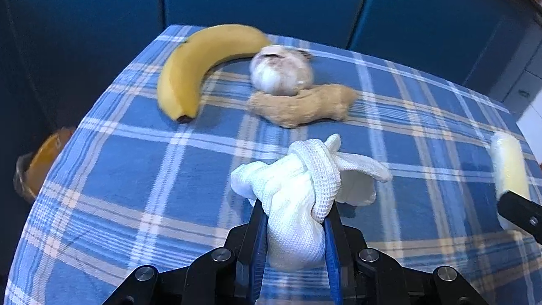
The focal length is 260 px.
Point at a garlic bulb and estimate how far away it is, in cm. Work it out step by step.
Location: (281, 72)
Endpoints: (249, 70), (313, 70)
Apparent size = 313 - 249 = 64 px
Physical size ≈ 5.5 cm
Distance from the camera = focal length · physical size / apparent size = 260 · 5.5 / 64 = 22.3 cm
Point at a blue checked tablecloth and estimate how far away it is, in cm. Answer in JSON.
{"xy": [138, 188], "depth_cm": 14.0}
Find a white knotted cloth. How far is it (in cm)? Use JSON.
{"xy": [300, 188], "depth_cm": 10.2}
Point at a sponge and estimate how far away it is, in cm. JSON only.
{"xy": [509, 163], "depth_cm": 14.9}
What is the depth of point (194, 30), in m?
0.284
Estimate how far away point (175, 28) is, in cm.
28.4
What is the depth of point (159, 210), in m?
0.135
